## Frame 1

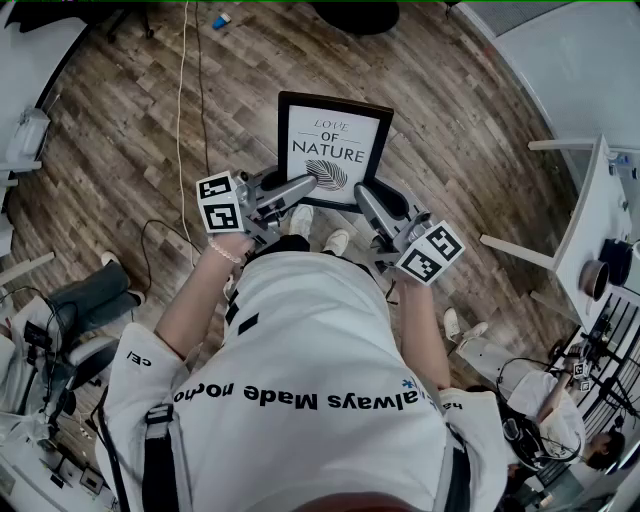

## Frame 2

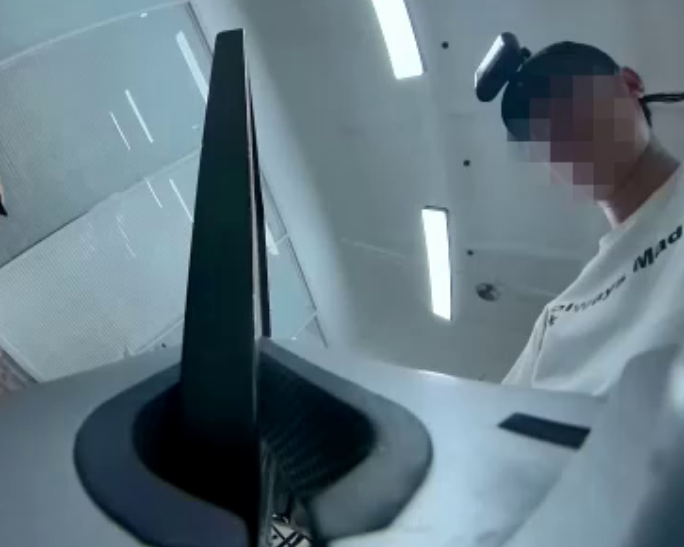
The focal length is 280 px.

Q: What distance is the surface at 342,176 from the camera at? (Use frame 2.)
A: I'd say 3.03 metres.
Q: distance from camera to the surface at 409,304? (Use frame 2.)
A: 3.87 metres, roughly.
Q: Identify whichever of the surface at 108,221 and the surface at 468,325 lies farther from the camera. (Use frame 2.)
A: the surface at 468,325
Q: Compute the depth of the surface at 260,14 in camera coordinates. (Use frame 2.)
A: It's roughly 1.75 metres from the lens.
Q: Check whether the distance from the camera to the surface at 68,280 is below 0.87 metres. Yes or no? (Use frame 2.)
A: No.
